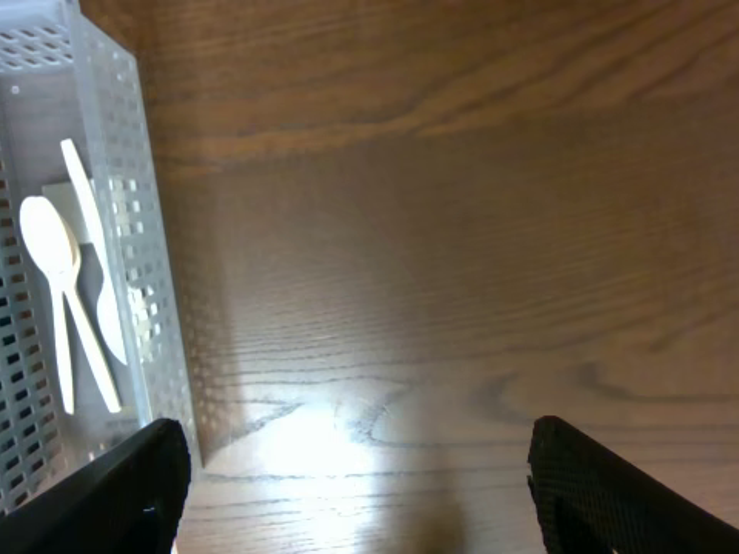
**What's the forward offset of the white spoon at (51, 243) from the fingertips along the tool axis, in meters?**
0.252

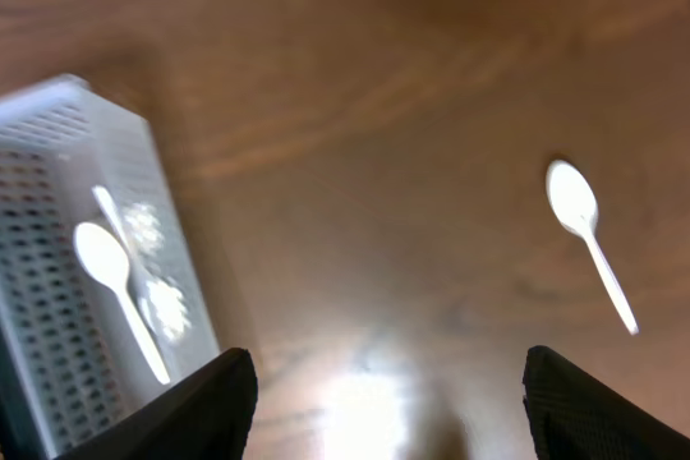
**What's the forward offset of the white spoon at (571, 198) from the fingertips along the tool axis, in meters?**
0.284

